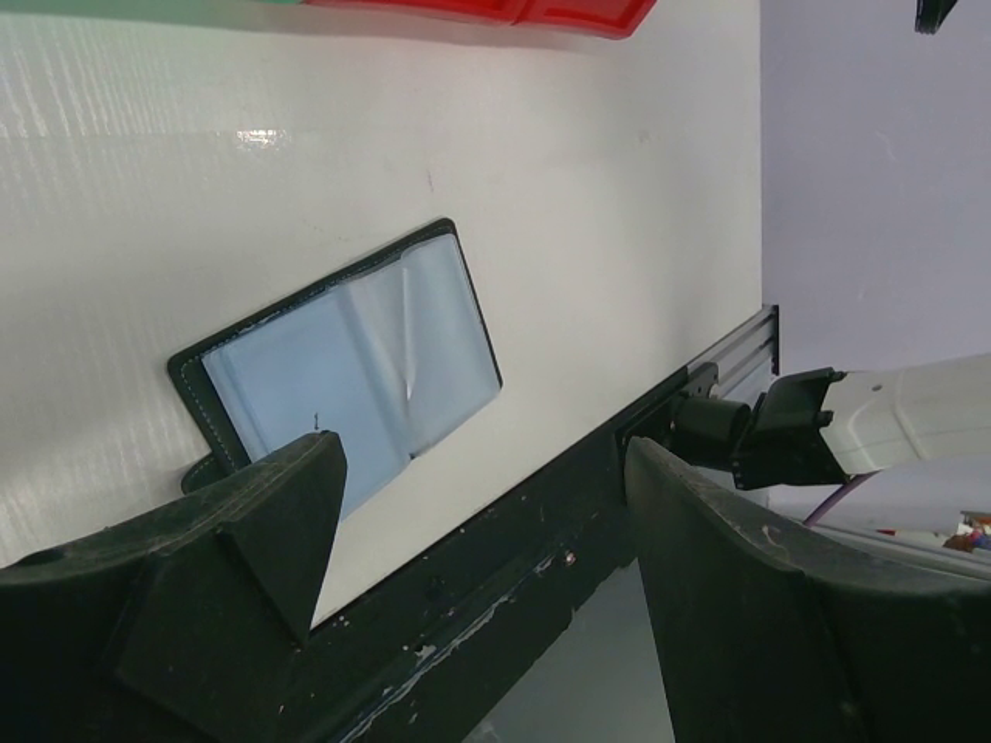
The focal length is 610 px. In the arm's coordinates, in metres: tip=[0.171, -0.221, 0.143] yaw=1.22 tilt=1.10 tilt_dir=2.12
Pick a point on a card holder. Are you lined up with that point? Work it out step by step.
Card holder: pixel (377, 355)
Going straight down, the gripper lands at: (232, 391)
Gap right in the image ≈ 0.068 m
Gap up in the image ≈ 0.010 m
Image right, in the arm's axes = (cos(yaw), sin(yaw)) = (cos(1.22), sin(1.22)) = (0.344, 0.939)
Image up, in the arm's axes = (-sin(yaw), cos(yaw)) = (-0.939, 0.344)
Move = gap right · image right + gap up · image up = 0.068 · (0.344, 0.939) + 0.010 · (-0.939, 0.344) = (0.014, 0.067) m
New position = tip + move = (0.171, -0.221) + (0.014, 0.067) = (0.185, -0.154) m
Length of the move = √(0.014² + 0.067²) = 0.068 m
Lined up (within 0.02 m)? 0.068 ≥ 0.02, so no
